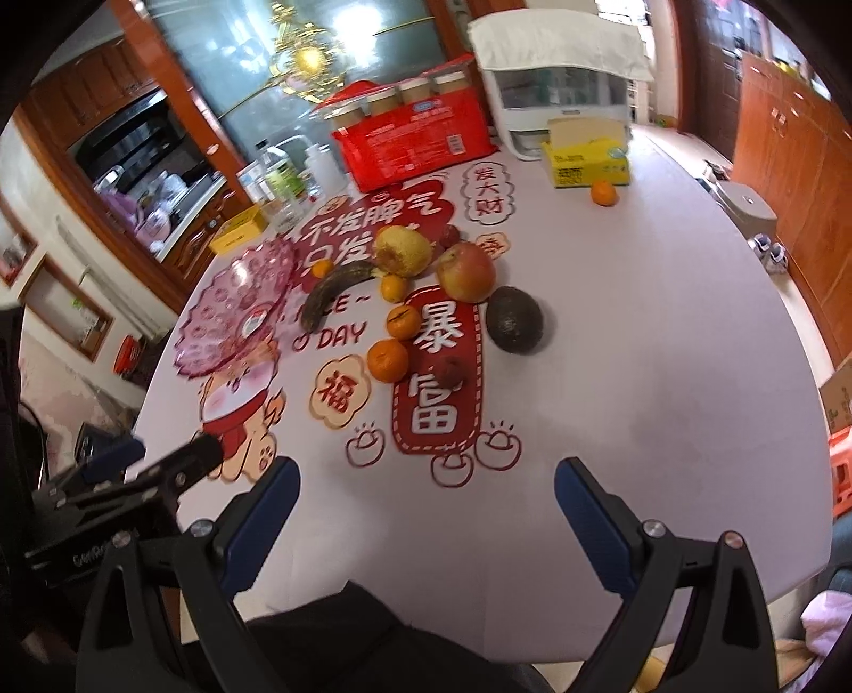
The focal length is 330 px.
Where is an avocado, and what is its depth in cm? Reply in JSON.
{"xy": [514, 320], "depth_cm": 28.5}
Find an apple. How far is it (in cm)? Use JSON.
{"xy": [466, 272], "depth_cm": 33.0}
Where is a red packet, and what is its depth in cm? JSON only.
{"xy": [416, 144], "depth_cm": 51.2}
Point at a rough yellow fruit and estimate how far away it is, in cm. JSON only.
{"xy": [402, 251], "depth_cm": 37.2}
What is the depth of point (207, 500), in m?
0.346
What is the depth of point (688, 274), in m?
0.295
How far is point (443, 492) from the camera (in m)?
0.275
